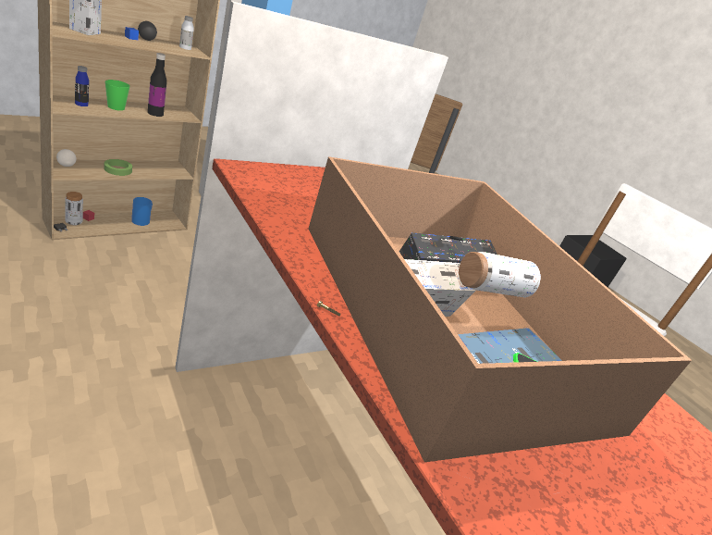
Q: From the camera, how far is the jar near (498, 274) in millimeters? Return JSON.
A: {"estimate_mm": 880}
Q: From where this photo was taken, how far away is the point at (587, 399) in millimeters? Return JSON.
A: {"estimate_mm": 721}
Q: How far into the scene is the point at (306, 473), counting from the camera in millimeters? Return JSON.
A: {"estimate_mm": 1480}
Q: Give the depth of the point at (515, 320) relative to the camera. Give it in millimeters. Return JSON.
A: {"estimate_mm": 1046}
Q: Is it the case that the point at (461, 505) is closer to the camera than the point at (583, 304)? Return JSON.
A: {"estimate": true}
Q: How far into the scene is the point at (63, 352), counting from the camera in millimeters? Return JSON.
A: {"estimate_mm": 1593}
